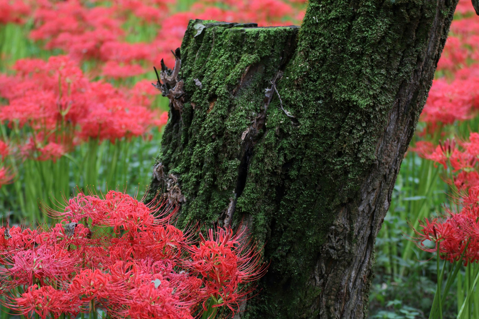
In the depth comparison of the red spider lily at column 225, row 267 and the dead twig at column 281, row 101, the closer one is the red spider lily.
The breadth of the small sprig on bark at column 172, row 83 is about 63 mm.
The longest visible dimension of the small sprig on bark at column 172, row 83 is 130 mm.
The small sprig on bark at column 172, row 83 is at a depth of 1069 mm.
The distance of the small sprig on bark at column 172, row 83 from the dead twig at column 281, row 101 is about 230 mm.
